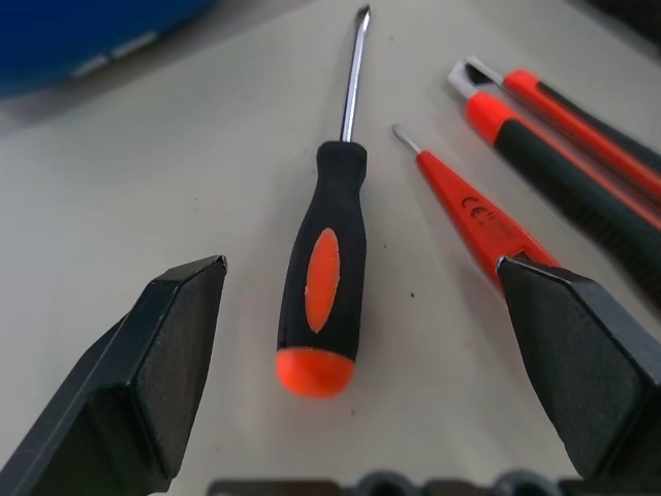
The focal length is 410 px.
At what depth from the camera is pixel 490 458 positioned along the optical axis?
0.10m

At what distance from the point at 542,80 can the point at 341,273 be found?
0.12m

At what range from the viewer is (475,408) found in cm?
10.7

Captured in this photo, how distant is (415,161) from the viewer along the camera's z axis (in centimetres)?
14.7

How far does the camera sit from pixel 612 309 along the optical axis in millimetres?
68

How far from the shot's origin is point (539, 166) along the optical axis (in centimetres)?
13.5

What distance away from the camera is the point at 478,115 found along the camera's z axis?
0.15 meters

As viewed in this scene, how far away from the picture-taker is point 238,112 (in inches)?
6.63

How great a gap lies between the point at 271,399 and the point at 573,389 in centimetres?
7.5

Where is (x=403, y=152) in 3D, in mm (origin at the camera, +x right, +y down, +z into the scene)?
(28, -36, 150)

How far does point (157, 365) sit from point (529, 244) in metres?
0.11

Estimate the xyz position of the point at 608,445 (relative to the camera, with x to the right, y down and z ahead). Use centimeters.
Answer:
(4.5, 3.1, 6.3)

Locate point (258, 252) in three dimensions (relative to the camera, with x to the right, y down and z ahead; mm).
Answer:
(-23, 1, 136)

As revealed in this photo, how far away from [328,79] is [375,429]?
136mm

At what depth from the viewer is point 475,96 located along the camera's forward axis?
0.505 feet

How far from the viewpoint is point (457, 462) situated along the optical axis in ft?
0.33

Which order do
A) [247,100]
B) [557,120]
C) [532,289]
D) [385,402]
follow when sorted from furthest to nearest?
1. [247,100]
2. [557,120]
3. [385,402]
4. [532,289]

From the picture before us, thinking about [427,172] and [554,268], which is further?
[427,172]

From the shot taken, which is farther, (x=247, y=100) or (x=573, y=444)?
(x=247, y=100)

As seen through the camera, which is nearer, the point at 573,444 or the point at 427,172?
the point at 573,444

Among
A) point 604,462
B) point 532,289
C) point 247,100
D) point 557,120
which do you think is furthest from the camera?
point 247,100

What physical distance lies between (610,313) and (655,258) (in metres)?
0.07
